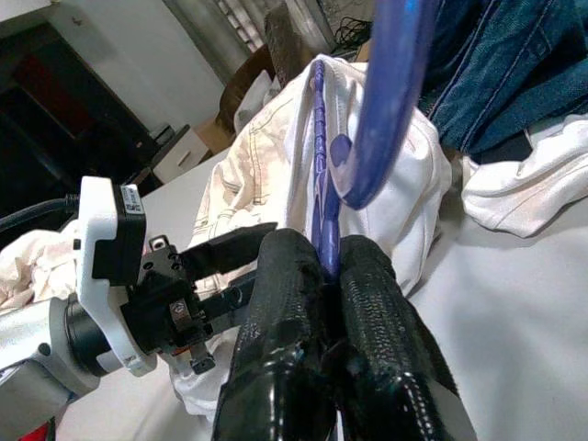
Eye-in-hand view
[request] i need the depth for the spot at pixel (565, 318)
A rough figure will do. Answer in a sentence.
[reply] Its depth is about 7 in.
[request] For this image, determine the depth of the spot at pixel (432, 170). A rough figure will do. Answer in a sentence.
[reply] Its depth is about 9 in.
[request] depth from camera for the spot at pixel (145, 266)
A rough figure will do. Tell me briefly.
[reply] Estimated at 8 in.
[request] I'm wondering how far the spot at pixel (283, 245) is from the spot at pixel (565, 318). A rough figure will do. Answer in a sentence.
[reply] The distance is about 7 in.
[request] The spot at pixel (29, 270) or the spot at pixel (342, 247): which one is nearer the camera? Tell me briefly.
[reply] The spot at pixel (342, 247).
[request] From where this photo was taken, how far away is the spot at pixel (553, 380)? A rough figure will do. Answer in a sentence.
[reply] The depth is 7 in.
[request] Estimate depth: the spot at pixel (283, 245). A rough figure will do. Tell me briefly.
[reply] 3 in.
